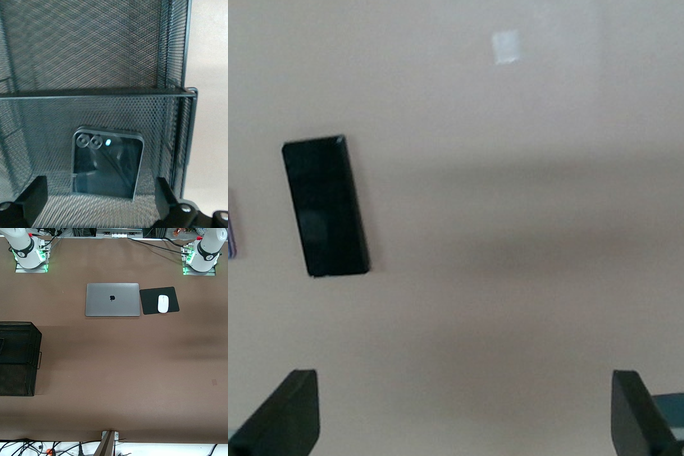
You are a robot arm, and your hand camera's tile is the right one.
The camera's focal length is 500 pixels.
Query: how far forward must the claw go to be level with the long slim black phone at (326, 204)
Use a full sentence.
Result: The axial distance from the jaws to the long slim black phone at (326, 204) is 38.4 cm.
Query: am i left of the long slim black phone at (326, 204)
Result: No
